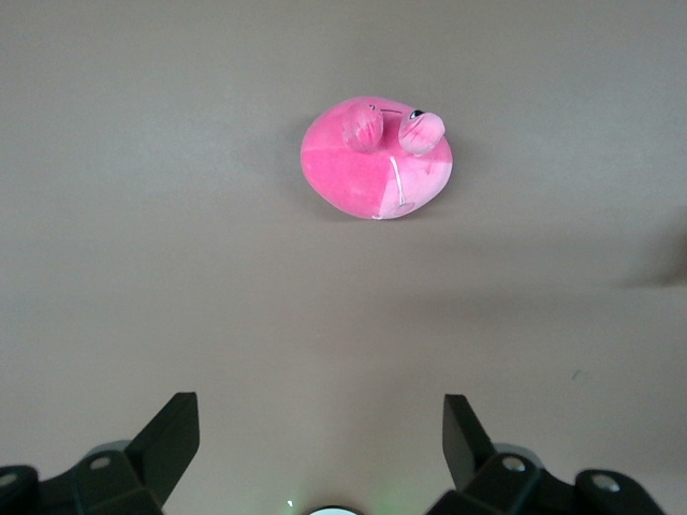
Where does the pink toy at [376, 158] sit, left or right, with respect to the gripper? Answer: Right.
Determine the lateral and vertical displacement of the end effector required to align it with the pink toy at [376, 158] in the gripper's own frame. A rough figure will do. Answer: Right 4cm / up 15cm.
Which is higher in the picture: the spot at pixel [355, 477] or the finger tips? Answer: The finger tips.
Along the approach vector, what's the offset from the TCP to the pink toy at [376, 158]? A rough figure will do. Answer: ~32cm.
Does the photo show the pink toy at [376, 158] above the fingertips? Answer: Yes.
